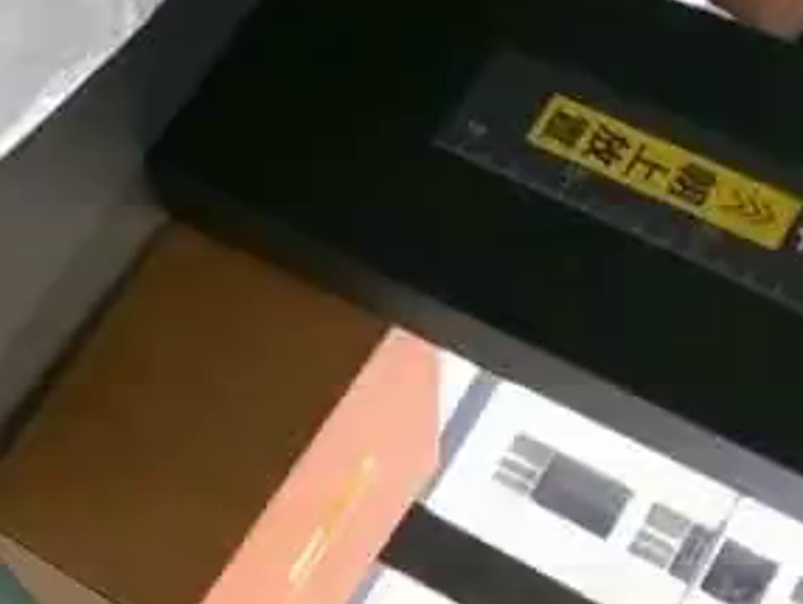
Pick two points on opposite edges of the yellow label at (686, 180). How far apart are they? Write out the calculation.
Actual span ≈ 9.4 cm
Endpoints: (539, 116), (791, 227)
Span in the image = √((791 − 539)² + (227 − 116)²) = 275 px
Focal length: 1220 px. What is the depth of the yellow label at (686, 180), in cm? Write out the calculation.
Depth = focal length × actual span / span in the image = 1220 × 9.4 / 275 = 41.7 cm
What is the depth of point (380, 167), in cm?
43.4
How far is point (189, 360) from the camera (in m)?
0.48
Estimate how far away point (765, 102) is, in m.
0.42
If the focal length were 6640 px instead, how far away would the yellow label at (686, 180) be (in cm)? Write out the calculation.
Depth = focal length × actual span / span in the image = 6640 × 9.4 / 275 = 227.0 cm
